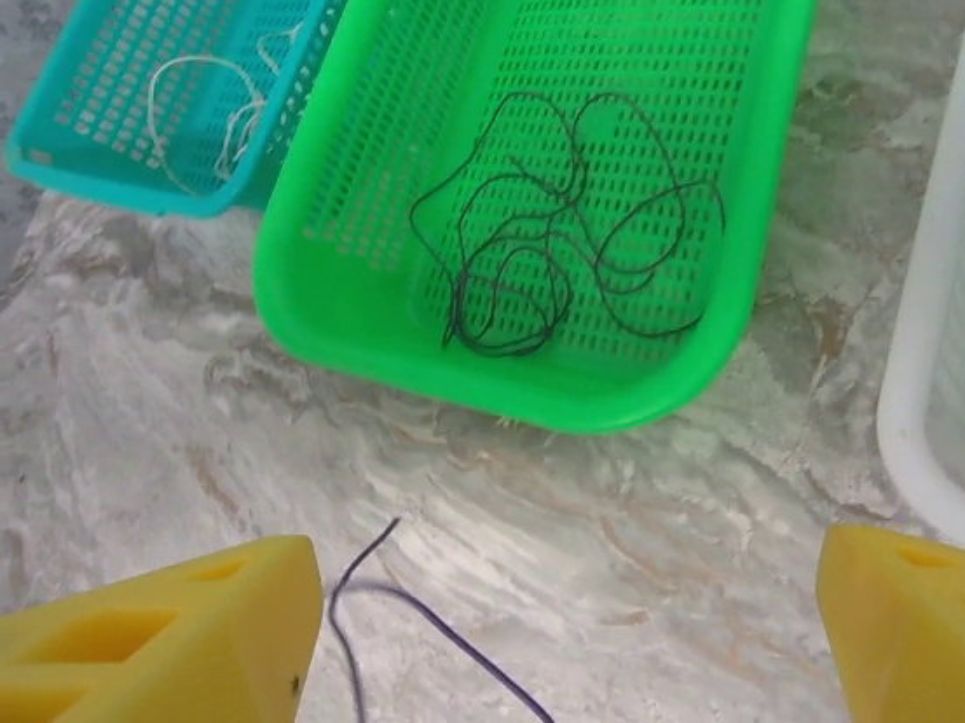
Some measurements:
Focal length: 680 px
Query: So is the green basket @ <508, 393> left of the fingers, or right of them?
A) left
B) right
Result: A) left
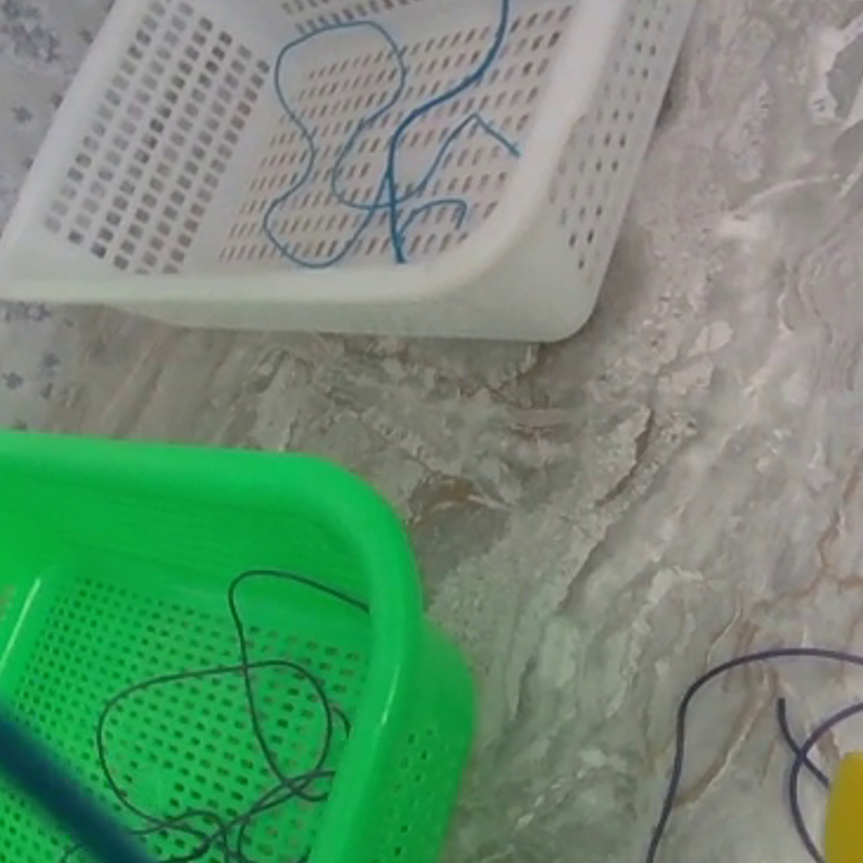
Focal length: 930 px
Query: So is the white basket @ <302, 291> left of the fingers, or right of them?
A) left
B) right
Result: A) left
